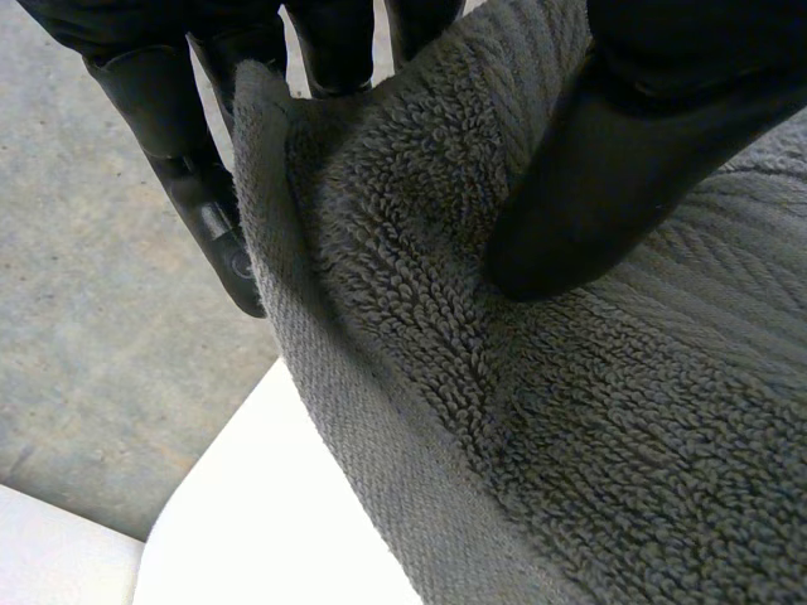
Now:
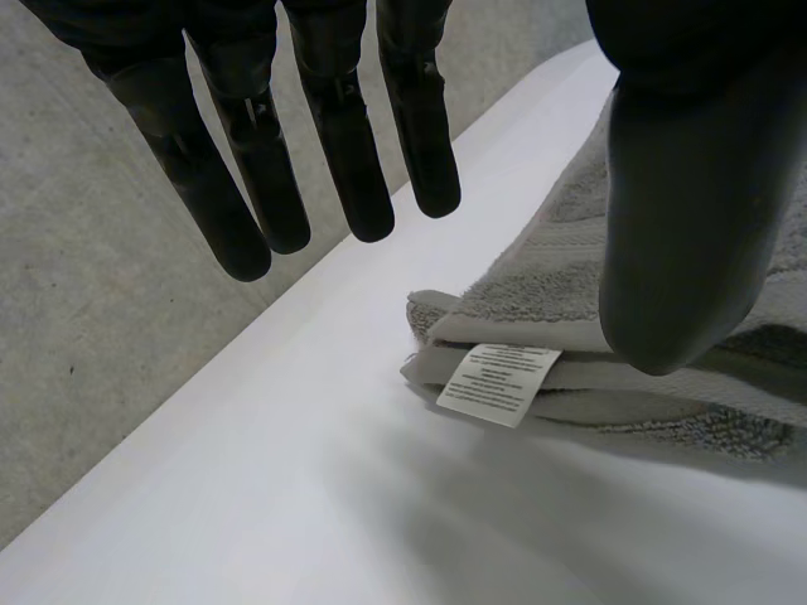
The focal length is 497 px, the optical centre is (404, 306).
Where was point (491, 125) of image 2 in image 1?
out of view
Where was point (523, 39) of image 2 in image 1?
out of view
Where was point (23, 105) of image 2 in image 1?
out of view
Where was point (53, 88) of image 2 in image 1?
out of view
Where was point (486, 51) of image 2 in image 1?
out of view
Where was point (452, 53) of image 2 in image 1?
out of view
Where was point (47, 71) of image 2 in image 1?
out of view
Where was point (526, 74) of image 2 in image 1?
out of view
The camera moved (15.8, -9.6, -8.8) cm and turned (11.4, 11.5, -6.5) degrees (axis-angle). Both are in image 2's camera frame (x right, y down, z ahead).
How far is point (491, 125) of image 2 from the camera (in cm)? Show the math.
In image 1: out of view, so can't triangulate
Depth ≈ 73.3 cm
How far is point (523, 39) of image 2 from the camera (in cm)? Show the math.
In image 1: out of view, so can't triangulate
Depth ≈ 85.5 cm
